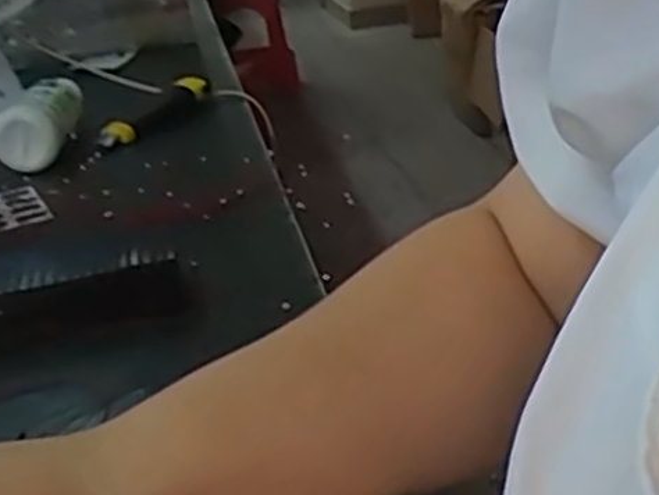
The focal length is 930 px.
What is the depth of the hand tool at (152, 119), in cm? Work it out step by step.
Edges: (97, 147), (208, 79)
True size across the view ≈ 11.5 cm
Apparent size = √((208 − 97)² + (147 − 79)²) = 130 px
Distance from the camera = focal length × true size / apparent size = 930 × 11.5 / 130 = 82.3 cm
